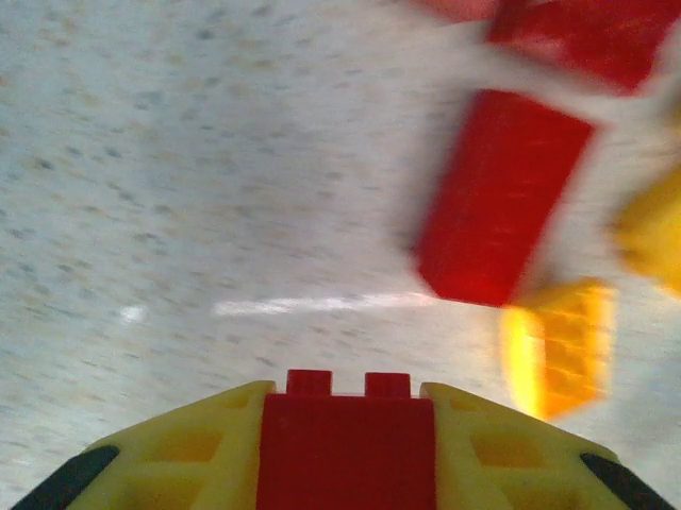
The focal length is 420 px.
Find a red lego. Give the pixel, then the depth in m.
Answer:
(348,452), 0.069 m

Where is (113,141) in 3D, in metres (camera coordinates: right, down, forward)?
(-0.061, -0.030, 0.111)

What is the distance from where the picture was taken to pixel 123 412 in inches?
5.91

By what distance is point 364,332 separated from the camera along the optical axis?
0.16m

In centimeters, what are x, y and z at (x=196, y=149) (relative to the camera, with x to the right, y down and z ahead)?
(-4.1, -3.0, 11.7)

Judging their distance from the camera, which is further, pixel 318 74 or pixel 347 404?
pixel 318 74

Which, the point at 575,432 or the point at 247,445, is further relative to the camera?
the point at 575,432

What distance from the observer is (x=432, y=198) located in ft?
0.46

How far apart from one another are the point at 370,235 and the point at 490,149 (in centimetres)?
4.7

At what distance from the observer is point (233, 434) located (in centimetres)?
6.7

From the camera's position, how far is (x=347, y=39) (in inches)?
4.47

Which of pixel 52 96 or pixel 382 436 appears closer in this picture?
pixel 382 436

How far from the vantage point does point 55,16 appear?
0.10 metres

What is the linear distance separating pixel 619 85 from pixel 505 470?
0.379 feet

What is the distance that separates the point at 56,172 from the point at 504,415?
0.405 ft

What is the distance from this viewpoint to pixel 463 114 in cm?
13.1

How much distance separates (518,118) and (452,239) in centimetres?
3.8

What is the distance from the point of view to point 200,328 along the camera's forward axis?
5.60 inches
